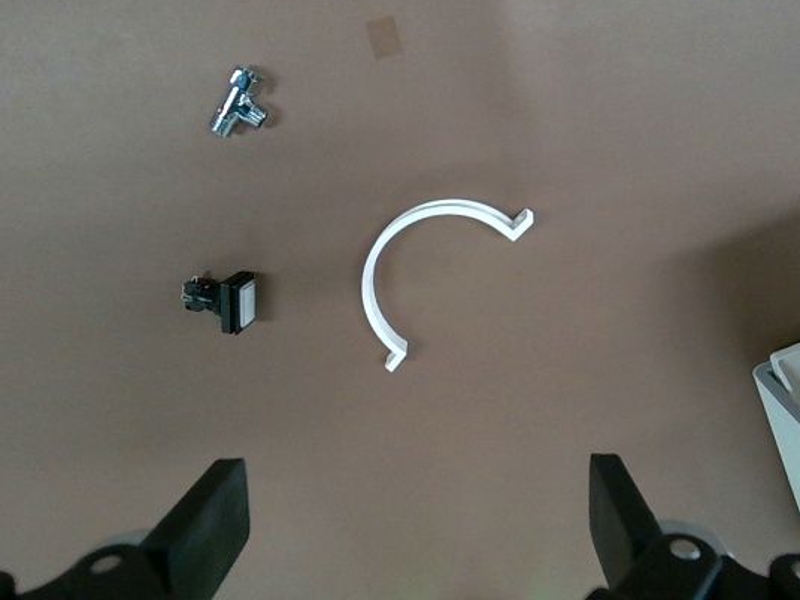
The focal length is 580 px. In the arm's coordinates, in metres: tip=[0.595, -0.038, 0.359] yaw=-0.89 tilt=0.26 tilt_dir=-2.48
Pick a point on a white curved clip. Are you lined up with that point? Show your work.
White curved clip: pixel (461, 208)
Going straight down, the gripper lands at: (447, 179)
Offset right in the picture ≈ 0.012 m
Offset up in the picture ≈ -0.021 m
Picture right, in the arm's axes = (cos(yaw), sin(yaw)) = (cos(-0.89), sin(-0.89)) = (0.629, -0.777)
Picture up, in the arm's axes = (-sin(yaw), cos(yaw)) = (0.777, 0.629)
Move = offset right × picture right + offset up × picture up = 0.012 × (0.629, -0.777) + (-0.021) × (0.777, 0.629) = (-0.009, -0.023) m
Goal = tip + move = (0.595, -0.038) + (-0.009, -0.023) = (0.586, -0.061) m
Length of the move = √((-0.009)² + (-0.023)²) = 0.025 m
Lined up (within 0.02 m)? 0.025 ≥ 0.02, so no
